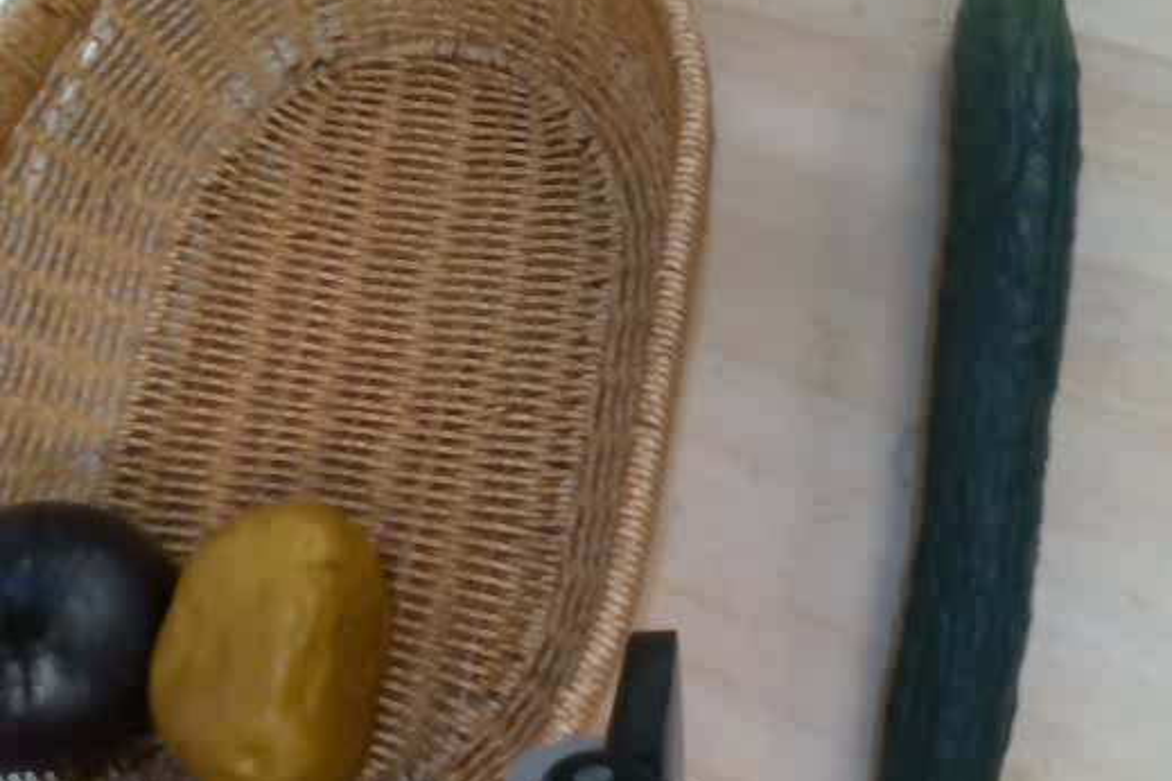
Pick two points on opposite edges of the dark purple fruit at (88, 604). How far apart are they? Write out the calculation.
Physical size ≈ 7.9 cm
Edge pixels: (88, 506), (88, 770)
Apparent size = 770 - 506 = 264 px
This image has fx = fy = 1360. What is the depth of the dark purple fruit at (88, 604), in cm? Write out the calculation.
Depth = focal length * physical size / apparent size = 1360 * 7.9 / 264 = 40.7 cm
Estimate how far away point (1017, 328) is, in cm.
39.1
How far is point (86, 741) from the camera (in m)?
0.400
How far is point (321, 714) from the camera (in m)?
0.390
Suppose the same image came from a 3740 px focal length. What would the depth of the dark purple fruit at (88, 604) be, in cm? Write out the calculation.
Depth = focal length * physical size / apparent size = 3740 * 7.9 / 264 = 111.9 cm
